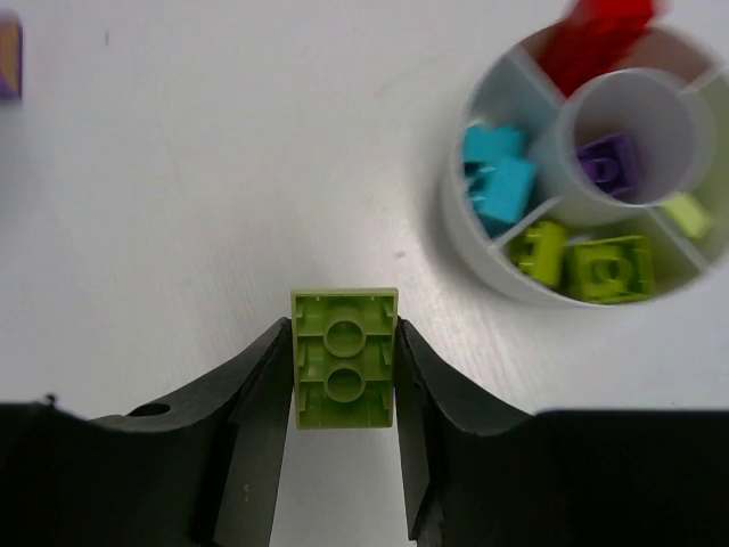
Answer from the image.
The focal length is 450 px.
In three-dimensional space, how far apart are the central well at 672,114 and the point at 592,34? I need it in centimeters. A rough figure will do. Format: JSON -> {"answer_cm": 5}
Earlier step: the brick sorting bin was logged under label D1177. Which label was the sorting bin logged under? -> The sorting bin was logged under label D1177.
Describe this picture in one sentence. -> A black two-fingered gripper holds a green toy brick above a pale surface, near a round divided container with colourful bricks sorted into its sections.
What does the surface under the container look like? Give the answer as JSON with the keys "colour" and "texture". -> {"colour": "pale grey or white", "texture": "smooth"}
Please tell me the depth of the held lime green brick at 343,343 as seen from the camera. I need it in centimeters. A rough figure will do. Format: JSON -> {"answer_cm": 14}
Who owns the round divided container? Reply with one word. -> Unknown
